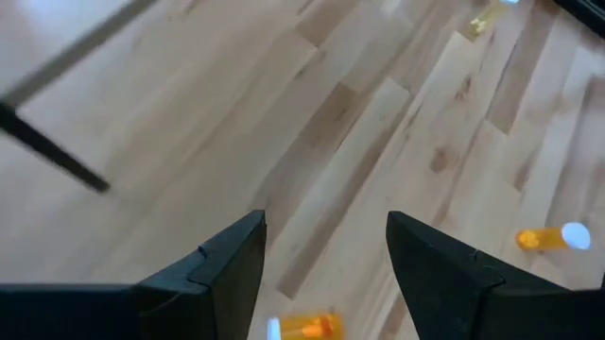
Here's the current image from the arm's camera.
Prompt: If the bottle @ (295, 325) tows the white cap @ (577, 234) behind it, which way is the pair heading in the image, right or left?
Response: left

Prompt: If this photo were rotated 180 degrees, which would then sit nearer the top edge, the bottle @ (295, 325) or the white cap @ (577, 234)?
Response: the bottle

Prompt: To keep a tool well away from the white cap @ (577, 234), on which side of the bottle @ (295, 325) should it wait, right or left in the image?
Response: left

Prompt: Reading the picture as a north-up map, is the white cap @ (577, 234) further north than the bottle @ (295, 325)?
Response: yes

